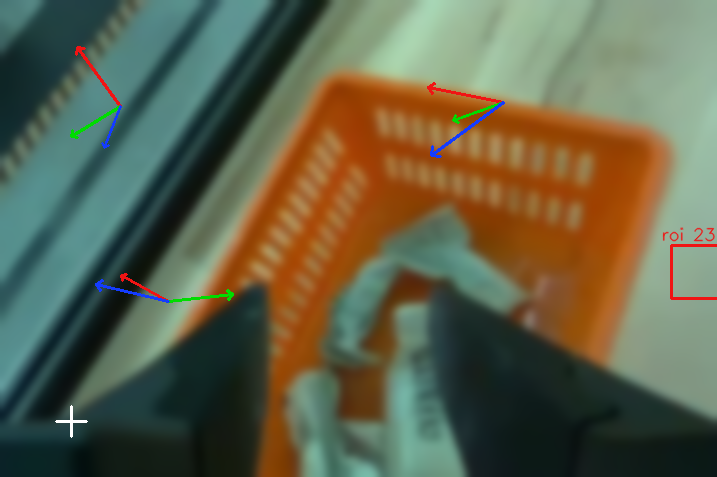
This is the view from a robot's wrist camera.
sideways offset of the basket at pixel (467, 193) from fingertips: right 5.2 cm
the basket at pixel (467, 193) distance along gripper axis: 10.3 cm
